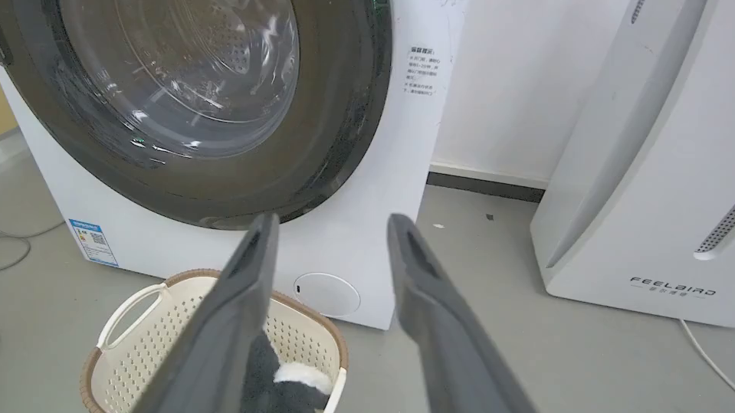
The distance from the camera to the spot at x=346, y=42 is 33.8cm.
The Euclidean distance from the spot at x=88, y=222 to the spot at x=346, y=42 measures 57.5cm.
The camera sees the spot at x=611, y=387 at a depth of 65.0cm.
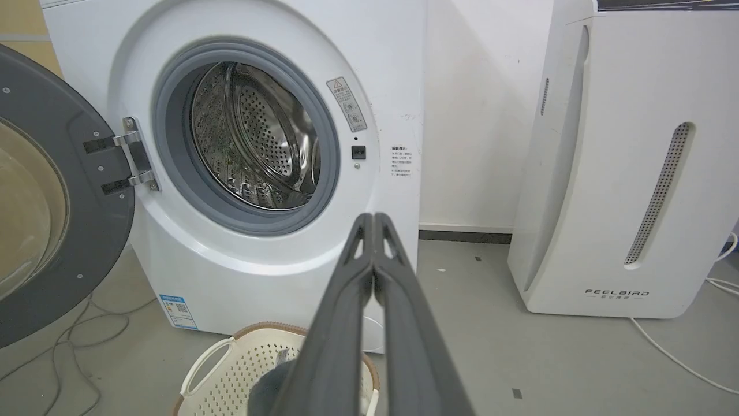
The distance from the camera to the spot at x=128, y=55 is 43.1cm.
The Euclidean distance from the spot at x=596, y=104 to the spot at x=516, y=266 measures 48.2cm.
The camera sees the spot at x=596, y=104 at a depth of 47.3cm.
